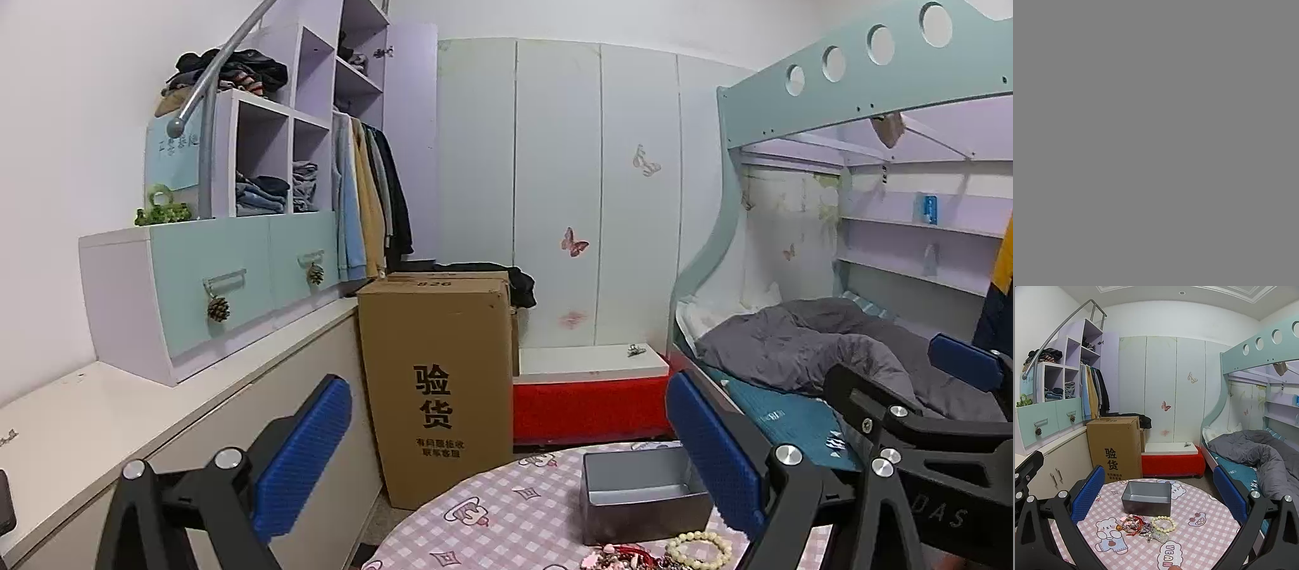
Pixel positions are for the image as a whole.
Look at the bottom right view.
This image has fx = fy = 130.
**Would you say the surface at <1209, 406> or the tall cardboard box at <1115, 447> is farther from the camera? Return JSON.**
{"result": "surface at <1209, 406>"}

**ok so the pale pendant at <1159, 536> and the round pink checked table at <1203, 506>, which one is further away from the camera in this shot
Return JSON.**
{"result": "round pink checked table"}

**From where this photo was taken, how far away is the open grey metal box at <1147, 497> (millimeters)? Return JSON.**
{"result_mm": 428}

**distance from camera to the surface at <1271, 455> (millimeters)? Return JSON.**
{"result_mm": 738}

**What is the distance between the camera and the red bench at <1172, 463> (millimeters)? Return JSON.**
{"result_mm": 1523}

